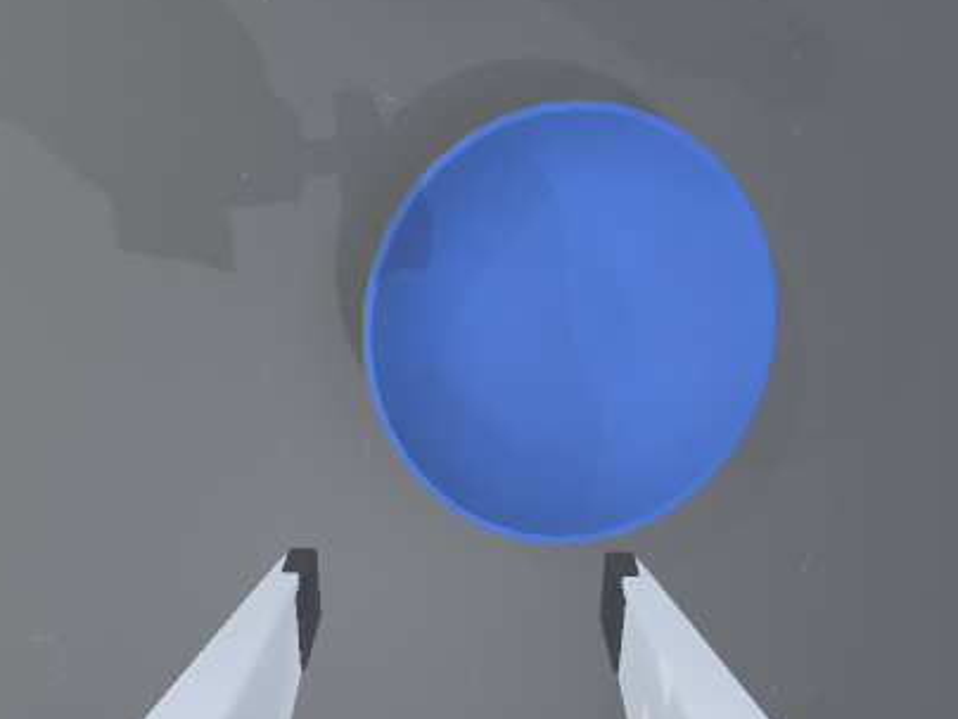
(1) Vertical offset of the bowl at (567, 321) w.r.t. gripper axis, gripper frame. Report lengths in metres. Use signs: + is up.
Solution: 0.012
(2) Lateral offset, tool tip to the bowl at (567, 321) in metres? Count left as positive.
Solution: -0.042
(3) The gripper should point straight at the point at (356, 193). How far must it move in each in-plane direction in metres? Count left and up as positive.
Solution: (0.039, 0.063)
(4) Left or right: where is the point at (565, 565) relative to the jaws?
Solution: right
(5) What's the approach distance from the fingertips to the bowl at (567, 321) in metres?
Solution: 0.164
